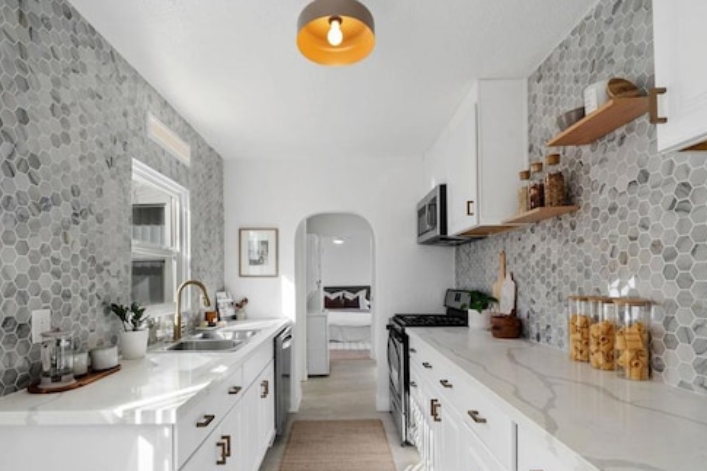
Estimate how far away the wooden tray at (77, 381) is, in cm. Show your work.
Edges: (26, 389), (120, 369)
Real size ≈ 34.9 cm
Size in the image = √((120 - 26)² + (389 - 369)²) = 96 px
Focal length ≈ 400 px
Depth = focal length × real size / size in the image = 400 × 34.9 / 96 = 145.4 cm
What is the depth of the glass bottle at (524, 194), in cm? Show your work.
Edges: (524, 169), (523, 213)
Real size ≈ 24.5 cm
Size in the image = √((524 - 523)² + (213 - 169)²) = 44 px
Depth = focal length × real size / size in the image = 400 × 24.5 / 44 = 222.7 cm
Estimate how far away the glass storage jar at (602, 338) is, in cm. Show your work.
Edges: (604, 296), (602, 370)
Real size ≈ 29.4 cm
Size in the image = √((604 - 602)² + (370 - 296)²) = 74 px
Depth = focal length × real size / size in the image = 400 × 29.4 / 74 = 158.9 cm
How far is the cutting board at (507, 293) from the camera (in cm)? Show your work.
Edges: (510, 271), (506, 314)
Real size ≈ 28.7 cm
Size in the image = √((510 - 506)² + (314 - 271)²) = 43 px
Depth = focal length × real size / size in the image = 400 × 28.7 / 43 = 267.0 cm
